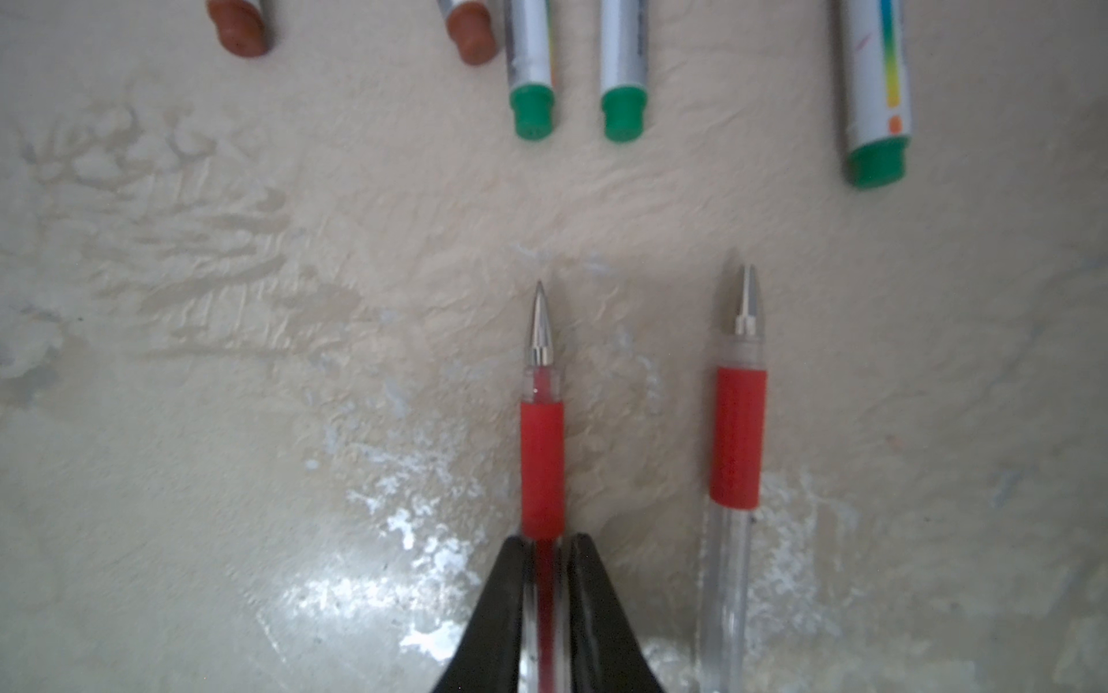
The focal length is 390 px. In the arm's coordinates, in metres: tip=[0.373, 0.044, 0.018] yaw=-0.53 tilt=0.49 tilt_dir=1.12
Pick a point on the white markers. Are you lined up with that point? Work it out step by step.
White markers: at (531, 60)
Where the gripper would land: (549, 565)
Gap right in the image ≈ -0.004 m
Gap up in the image ≈ 0.109 m
Image right, in the arm's axes = (cos(yaw), sin(yaw)) = (cos(-0.53), sin(-0.53)) = (0.863, -0.506)
Image up, in the arm's axes = (-sin(yaw), cos(yaw)) = (0.506, 0.863)
Move = gap right × image right + gap up × image up = -0.004 × (0.863, -0.506) + 0.109 × (0.506, 0.863) = (0.052, 0.096) m
Target = tip + move = (0.373, 0.044) + (0.052, 0.096) = (0.425, 0.140) m
Distance to move = √(0.052² + 0.096²) = 0.109 m
Lined up (within 0.02 m)? 0.109 ≥ 0.02, so no
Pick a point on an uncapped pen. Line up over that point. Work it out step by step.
Uncapped pen: at (543, 468)
Where the gripper would land: (549, 565)
Gap right in the image ≈ -0.001 m
Gap up in the image ≈ 0.024 m
Image right, in the arm's axes = (cos(yaw), sin(yaw)) = (cos(-0.53), sin(-0.53)) = (0.863, -0.506)
Image up, in the arm's axes = (-sin(yaw), cos(yaw)) = (0.506, 0.863)
Move = gap right × image right + gap up × image up = -0.001 × (0.863, -0.506) + 0.024 × (0.506, 0.863) = (0.011, 0.021) m
Target = tip + move = (0.373, 0.044) + (0.011, 0.021) = (0.384, 0.065) m
Distance to move = √(0.011² + 0.021²) = 0.024 m
Lined up to begin with (within 0.02 m)? 0.024 ≥ 0.02, so no
